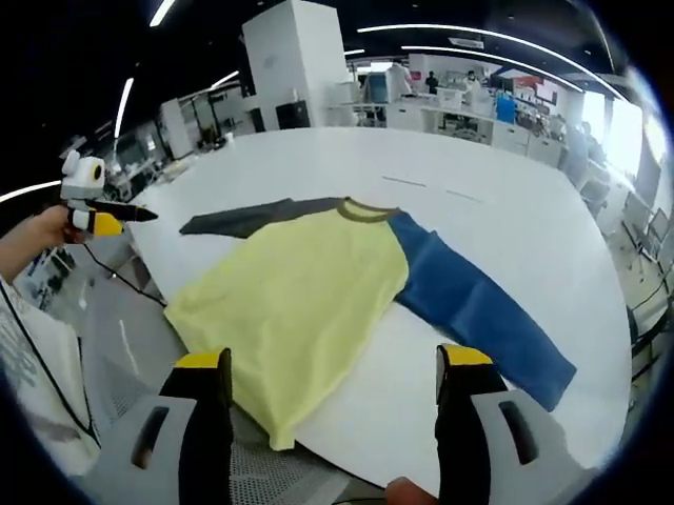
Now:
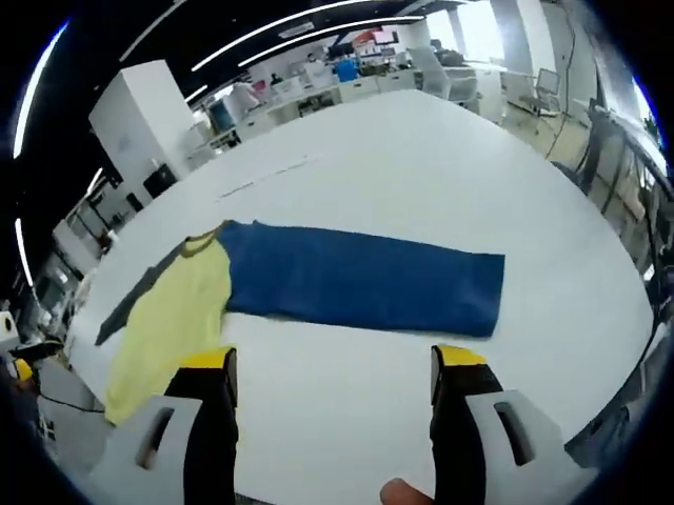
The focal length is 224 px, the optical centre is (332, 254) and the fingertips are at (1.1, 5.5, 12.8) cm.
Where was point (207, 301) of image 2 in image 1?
[375, 278]
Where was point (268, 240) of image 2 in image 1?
[445, 258]
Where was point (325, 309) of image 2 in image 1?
[481, 345]
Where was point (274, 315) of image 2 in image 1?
[440, 327]
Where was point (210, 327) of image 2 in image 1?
[378, 305]
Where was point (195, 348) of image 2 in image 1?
[351, 317]
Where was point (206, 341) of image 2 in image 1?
[371, 316]
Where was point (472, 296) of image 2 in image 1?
[552, 382]
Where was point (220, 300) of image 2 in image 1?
[393, 285]
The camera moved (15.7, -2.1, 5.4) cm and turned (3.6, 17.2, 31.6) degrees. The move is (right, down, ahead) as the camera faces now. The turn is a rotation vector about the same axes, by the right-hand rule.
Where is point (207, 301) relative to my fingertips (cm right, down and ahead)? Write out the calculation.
Match in image 1: (375, 278)
Lens distortion: too large to triangulate
Depth: about 26.5 cm
Right of the camera: about -16.9 cm
Down from the camera: about 6.4 cm
Offset = (right, down, depth) - fingertips = (-16.9, 6.4, 26.5) - (1.1, 5.5, 12.8) = (-18.0, 0.9, 13.7) cm
Between the fingers? no
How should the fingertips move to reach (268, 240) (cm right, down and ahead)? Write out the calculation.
Match in image 1: (445, 258)
Lens distortion: too large to triangulate
Depth: about 31.4 cm
Right of the camera: about -9.3 cm
Down from the camera: about -2.0 cm
Offset = (right, down, depth) - fingertips = (-9.3, -2.0, 31.4) - (1.1, 5.5, 12.8) = (-10.4, -7.5, 18.6) cm
Between the fingers? no
